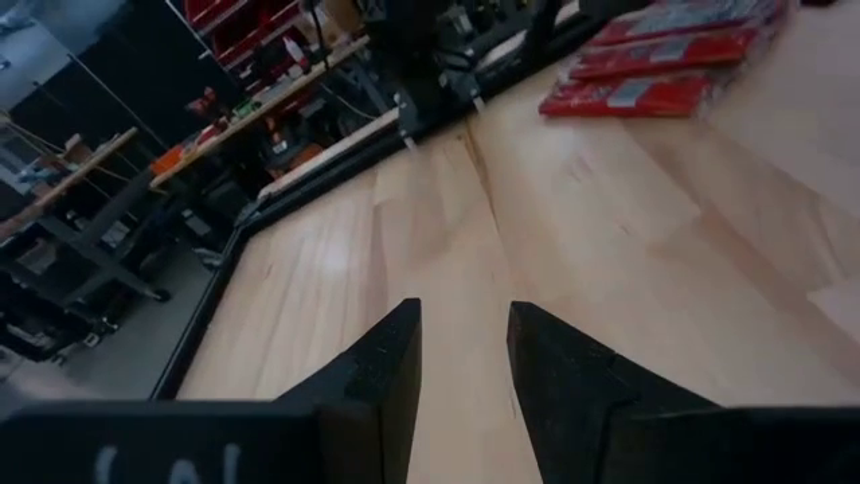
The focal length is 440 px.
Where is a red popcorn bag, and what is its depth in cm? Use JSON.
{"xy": [673, 94], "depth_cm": 34.7}
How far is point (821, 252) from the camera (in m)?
0.218
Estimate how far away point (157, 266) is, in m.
3.670
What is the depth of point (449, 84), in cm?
57.9
